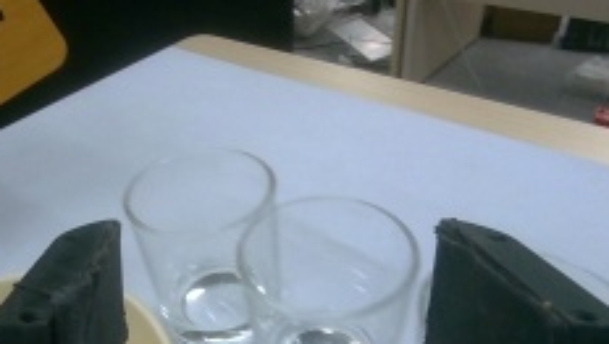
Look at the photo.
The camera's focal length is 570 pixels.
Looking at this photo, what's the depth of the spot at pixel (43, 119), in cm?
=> about 51.4 cm
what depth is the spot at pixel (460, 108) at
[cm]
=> about 54.8 cm
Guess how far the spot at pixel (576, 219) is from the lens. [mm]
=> about 382 mm
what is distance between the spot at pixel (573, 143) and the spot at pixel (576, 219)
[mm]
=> about 134 mm
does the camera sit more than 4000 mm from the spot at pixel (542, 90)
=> no
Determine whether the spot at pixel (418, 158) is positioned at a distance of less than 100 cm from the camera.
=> yes
